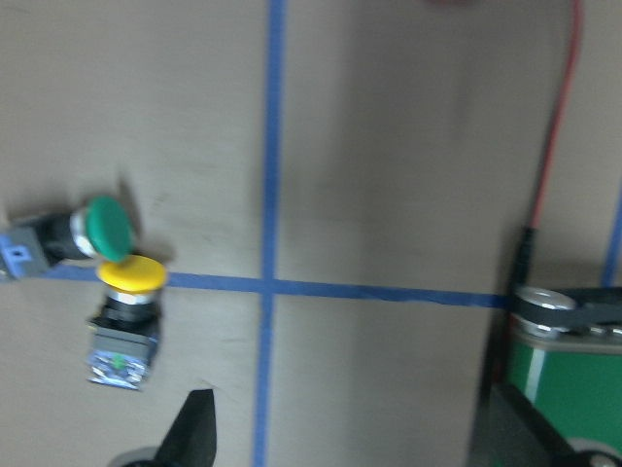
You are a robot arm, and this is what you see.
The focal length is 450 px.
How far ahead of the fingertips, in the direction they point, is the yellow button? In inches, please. around 4.6 inches
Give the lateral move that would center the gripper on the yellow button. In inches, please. 4.7 inches to the left
